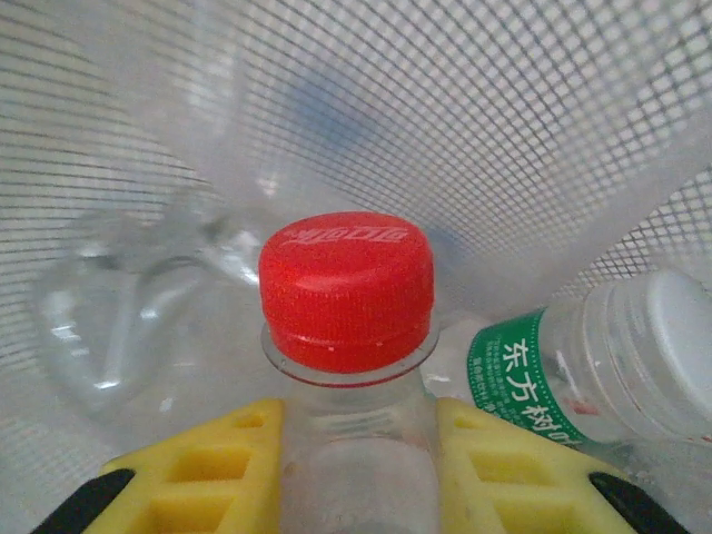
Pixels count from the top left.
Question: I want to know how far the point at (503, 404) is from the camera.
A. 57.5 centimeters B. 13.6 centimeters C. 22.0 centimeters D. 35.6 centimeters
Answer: B.

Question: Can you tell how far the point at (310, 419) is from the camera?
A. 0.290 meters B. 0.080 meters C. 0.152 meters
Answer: B.

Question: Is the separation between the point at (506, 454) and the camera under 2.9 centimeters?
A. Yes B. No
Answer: B.

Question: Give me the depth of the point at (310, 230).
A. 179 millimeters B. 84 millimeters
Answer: B.

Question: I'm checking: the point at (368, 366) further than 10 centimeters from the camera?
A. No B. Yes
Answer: A.

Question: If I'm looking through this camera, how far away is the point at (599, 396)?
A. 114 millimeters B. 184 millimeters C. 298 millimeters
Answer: A.

